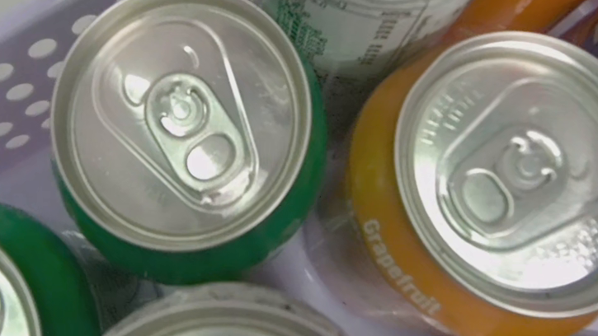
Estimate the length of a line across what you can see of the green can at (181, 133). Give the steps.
Actual span ~ 5.7 cm
Opposite edges: (54, 149), (322, 117)
Span in pixels = sqrt((322 - 54)**2 + (149 - 117)**2) = 270 px
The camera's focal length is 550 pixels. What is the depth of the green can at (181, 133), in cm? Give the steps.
Depth = focal length * actual span / span in pixels = 550 * 5.7 / 270 = 11.6 cm
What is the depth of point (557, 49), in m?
0.12
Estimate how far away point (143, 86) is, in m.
0.12
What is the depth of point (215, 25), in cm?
12.1
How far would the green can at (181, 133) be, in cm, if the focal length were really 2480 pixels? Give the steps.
Depth = focal length * actual span / span in pixels = 2480 * 5.7 / 270 = 52.4 cm
